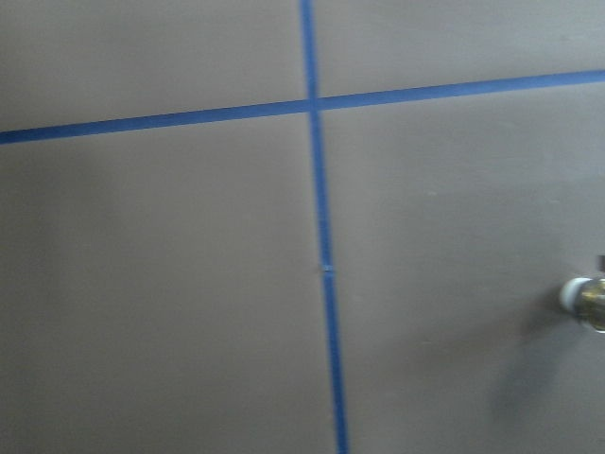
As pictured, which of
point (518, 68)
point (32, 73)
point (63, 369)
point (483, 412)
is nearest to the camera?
point (32, 73)

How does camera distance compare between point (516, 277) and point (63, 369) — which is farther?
point (516, 277)

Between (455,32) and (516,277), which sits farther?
(516,277)

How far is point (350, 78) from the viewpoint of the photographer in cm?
33.2

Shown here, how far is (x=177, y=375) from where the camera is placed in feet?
1.102

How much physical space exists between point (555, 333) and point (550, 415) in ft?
0.245

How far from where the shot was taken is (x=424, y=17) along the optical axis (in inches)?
13.18

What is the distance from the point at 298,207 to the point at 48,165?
17.9 centimetres

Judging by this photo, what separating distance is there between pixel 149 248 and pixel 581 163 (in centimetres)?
35.4

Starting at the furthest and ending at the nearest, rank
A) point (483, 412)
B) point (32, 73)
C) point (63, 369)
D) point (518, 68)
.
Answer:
point (483, 412), point (518, 68), point (63, 369), point (32, 73)

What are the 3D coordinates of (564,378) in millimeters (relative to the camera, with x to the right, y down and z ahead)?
(229, 130, 383)

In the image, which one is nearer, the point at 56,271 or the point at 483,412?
the point at 56,271

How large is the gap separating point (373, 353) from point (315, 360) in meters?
0.048

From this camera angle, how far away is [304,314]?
0.345m

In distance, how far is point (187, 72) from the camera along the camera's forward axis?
1.034 feet

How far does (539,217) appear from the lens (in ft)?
1.196

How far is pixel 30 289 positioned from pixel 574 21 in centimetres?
46.6

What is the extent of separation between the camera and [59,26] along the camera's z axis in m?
0.300

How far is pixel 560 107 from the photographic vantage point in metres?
0.357

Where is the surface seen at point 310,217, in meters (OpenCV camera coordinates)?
(0.006, -0.010, 0.338)

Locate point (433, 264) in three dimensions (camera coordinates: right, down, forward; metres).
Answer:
(0.105, 0.028, 0.356)

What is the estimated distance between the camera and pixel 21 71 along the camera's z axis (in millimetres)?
300

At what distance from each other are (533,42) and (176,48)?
277 millimetres
